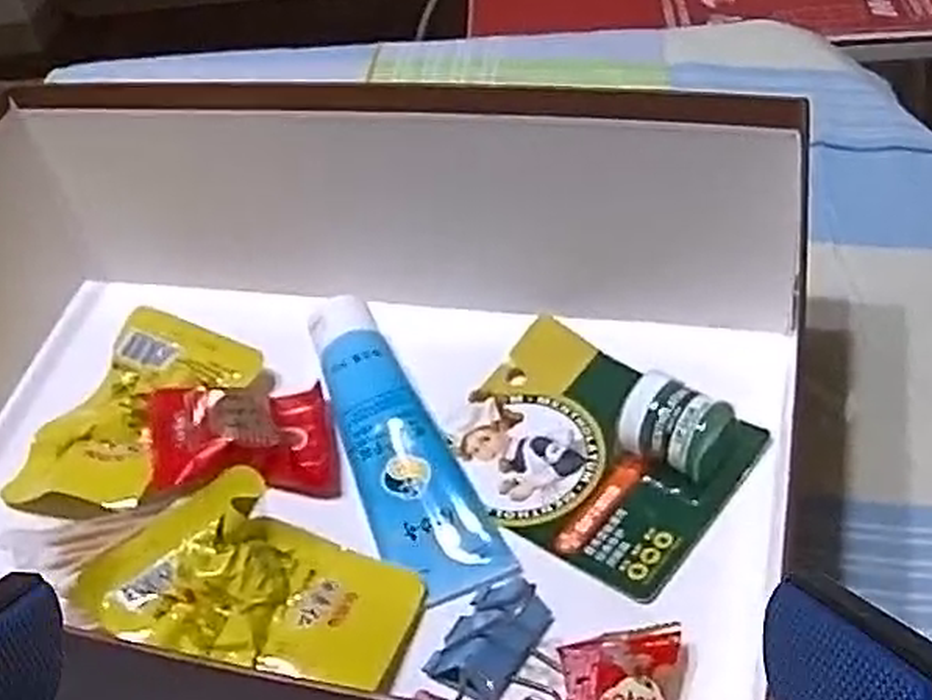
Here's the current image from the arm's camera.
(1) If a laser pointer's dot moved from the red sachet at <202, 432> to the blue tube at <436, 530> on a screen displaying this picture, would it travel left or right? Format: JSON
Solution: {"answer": "right"}
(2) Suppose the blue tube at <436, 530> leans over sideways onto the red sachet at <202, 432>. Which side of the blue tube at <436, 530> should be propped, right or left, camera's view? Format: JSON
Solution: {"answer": "left"}
